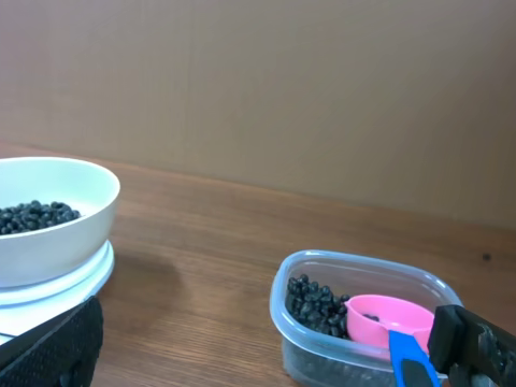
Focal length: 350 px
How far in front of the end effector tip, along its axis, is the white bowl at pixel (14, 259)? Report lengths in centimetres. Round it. about 15cm
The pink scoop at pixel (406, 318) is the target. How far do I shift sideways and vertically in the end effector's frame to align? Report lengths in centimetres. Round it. 12cm right / 16cm down
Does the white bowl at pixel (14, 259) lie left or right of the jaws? left
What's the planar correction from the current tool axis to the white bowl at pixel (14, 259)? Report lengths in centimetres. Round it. 20cm left / 8cm down
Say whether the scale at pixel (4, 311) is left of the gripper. yes
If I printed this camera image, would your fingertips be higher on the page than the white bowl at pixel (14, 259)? no
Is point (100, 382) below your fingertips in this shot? yes
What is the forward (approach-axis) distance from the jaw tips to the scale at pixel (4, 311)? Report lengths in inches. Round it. about 6in
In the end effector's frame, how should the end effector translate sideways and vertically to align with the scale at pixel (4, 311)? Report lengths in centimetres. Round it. 22cm left / 14cm down
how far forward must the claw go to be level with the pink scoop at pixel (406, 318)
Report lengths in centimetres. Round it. about 17cm
